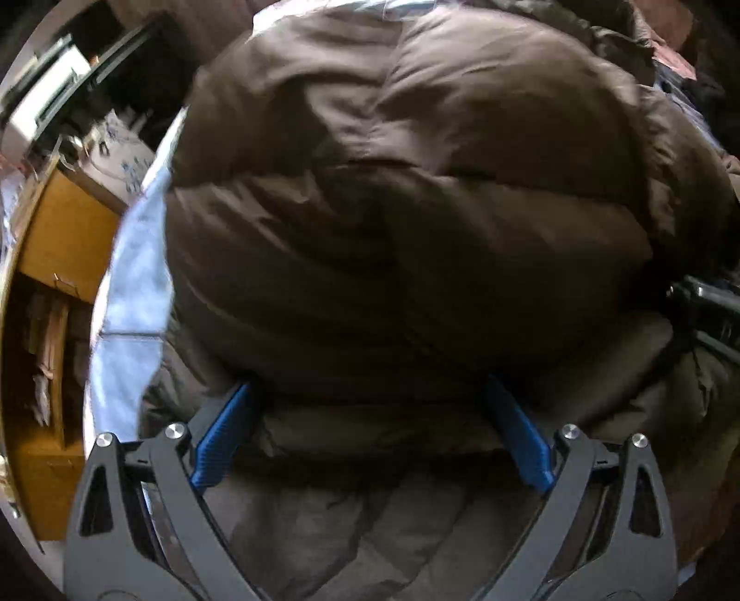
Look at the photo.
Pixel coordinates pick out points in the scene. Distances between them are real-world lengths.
Between the spot at (231, 366) and the spot at (303, 504), what's the distance? Reply in plain English.
=> About 8 centimetres, straight-line.
Need the farther of the spot at (324, 512) and the spot at (160, 174) from the camera. Reply in plain English.
=> The spot at (160, 174) is the more distant one.
I'd like the distance from the camera to the spot at (313, 526). Reply in plain English.
=> Somewhere near 10 centimetres.
